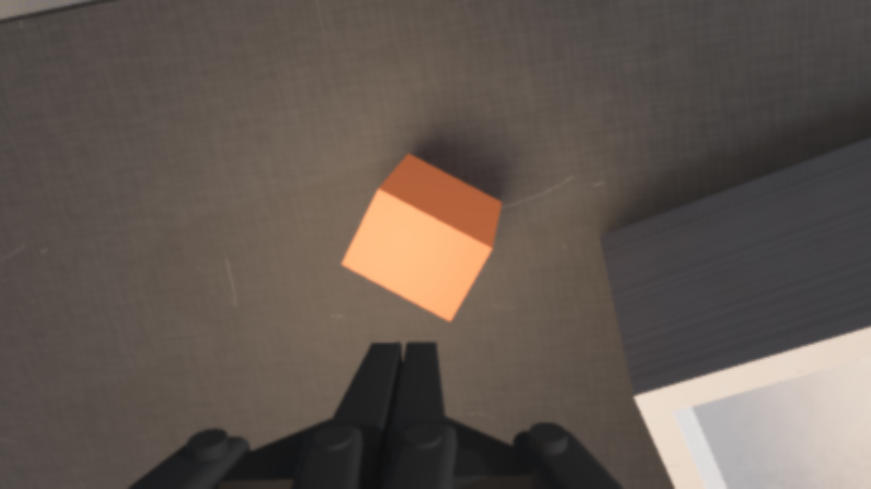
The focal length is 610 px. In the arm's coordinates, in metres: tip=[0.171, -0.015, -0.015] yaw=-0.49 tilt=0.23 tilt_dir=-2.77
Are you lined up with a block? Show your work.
Block: at (425, 236)
Spot straight below the gripper: (457, 241)
Offset right in the image ≈ -0.009 m
Offset up in the image ≈ 0.002 m
Image right, in the arm's axes = (cos(yaw), sin(yaw)) = (cos(-0.49), sin(-0.49)) = (0.882, -0.471)
Image up, in the arm's axes = (-sin(yaw), cos(yaw)) = (0.471, 0.882)
Move = offset right * image right + offset up * image up = -0.009 * (0.882, -0.471) + 0.002 * (0.471, 0.882) = (-0.007, 0.006) m
Goal = tip + move = (0.171, -0.015) + (-0.007, 0.006) = (0.164, -0.009) m
Distance to move = sqrt((-0.007)^2 + 0.006^2) = 0.009 m
Lined up (within 0.02 m)? 0.009 < 0.02, so yes
